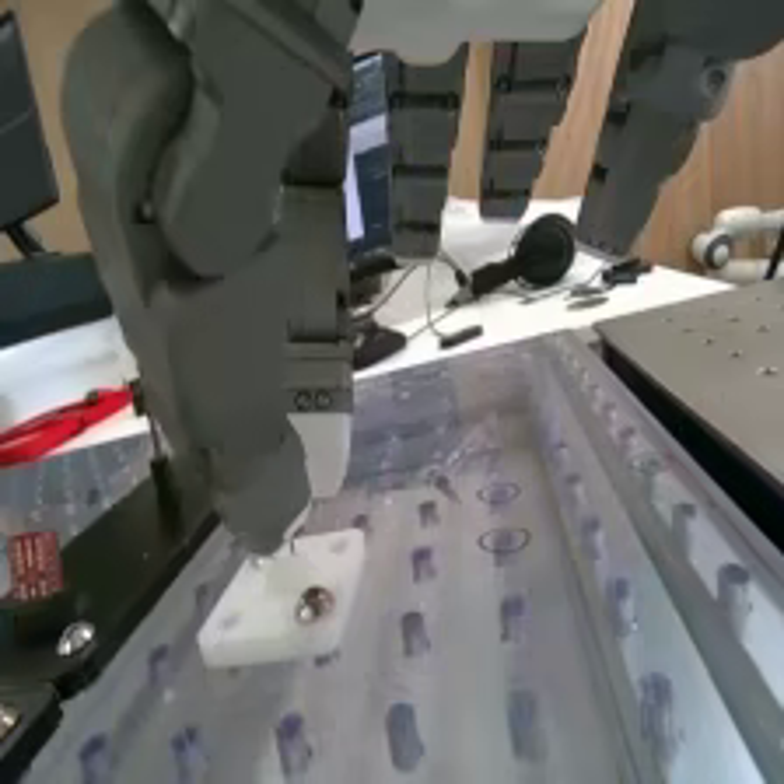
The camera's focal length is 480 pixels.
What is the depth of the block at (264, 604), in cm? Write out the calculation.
Actual span ≈ 4.3 cm
Edge pixels: (210, 613), (359, 589)
Span in pixels = √((359 − 210)² + (613 − 589)²) = 151 px
Depth = focal length × actual span ÷ span in pixels = 480 × 4.3 ÷ 151 = 13.7 cm
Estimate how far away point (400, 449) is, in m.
0.23
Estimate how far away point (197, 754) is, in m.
0.11
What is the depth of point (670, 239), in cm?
229.0
